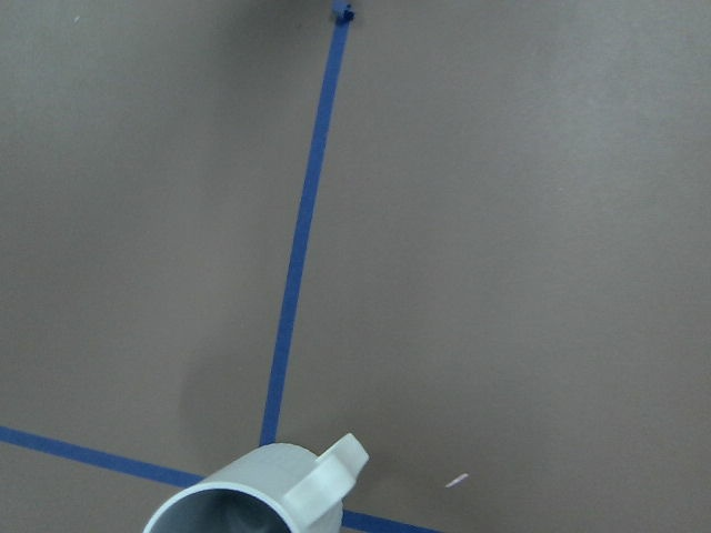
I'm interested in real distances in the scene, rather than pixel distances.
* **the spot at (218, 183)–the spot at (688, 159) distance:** 27.9 cm.
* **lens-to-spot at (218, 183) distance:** 32.2 cm.
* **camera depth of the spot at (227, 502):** 26.9 cm.
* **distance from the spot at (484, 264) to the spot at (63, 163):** 27.8 cm.
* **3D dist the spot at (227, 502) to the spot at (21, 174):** 25.1 cm.
